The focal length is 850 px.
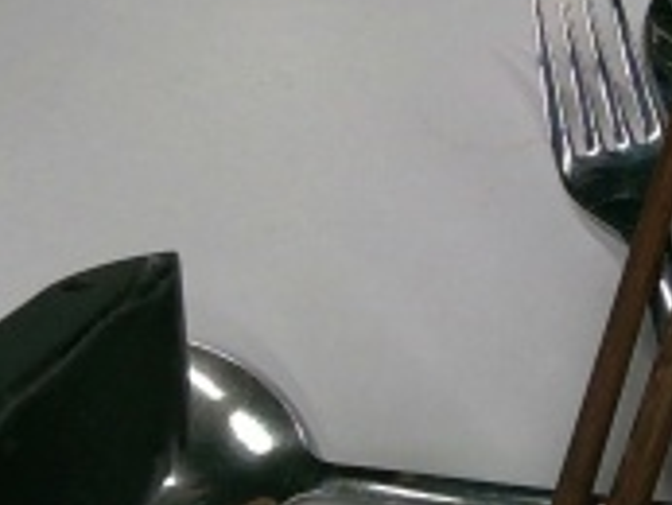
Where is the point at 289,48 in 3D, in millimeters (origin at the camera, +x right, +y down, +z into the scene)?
(-11, -52, 220)

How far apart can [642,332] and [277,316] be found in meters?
0.070

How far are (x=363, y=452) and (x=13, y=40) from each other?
170mm

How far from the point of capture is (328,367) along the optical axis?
159mm

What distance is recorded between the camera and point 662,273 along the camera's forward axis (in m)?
0.143

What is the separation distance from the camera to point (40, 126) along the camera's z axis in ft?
0.744

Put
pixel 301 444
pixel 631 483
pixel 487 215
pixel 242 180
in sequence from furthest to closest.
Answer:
pixel 242 180 → pixel 487 215 → pixel 301 444 → pixel 631 483

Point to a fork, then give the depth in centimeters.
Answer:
[607, 141], 17.0 centimeters

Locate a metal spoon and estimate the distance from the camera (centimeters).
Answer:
(246, 456), 14.5 centimeters

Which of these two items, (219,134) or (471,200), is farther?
(219,134)

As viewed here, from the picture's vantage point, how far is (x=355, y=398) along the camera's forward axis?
0.502ft

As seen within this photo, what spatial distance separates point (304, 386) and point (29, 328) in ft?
0.290

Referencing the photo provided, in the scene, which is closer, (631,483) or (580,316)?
(631,483)

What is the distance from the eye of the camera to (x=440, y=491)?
13.3 cm

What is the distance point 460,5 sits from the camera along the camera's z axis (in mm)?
213

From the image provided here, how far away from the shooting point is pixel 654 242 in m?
0.144

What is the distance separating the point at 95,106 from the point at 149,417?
0.160 meters

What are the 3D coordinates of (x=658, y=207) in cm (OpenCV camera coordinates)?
(5.9, -0.8, 14.8)

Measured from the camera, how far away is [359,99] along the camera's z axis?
201 mm
